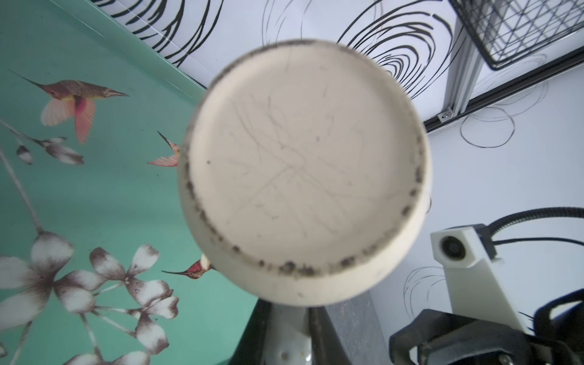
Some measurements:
Input: Can you tell how far pixel (191, 261) is from the camera? Tell me briefly.
Output: About 19.6 centimetres.
Input: Need to know if pixel (501, 321) is further from the camera than pixel (214, 91). Reply YES or NO.
Output: YES.
Input: Can you tell if pixel (301, 104) is closer to the camera than pixel (164, 174)? Reply YES or NO.
Output: YES.
Input: What depth does the camera see pixel (160, 334) at? Answer in a sentence.
Output: That's 15.6 centimetres.
Input: From the camera, how far is pixel (304, 125)? Tell me briefly.
Output: Close to 6.2 centimetres.
Input: I'd like to know the distance between pixel (160, 334) and pixel (304, 125). Tell me briefly.
Output: approx 18.7 centimetres
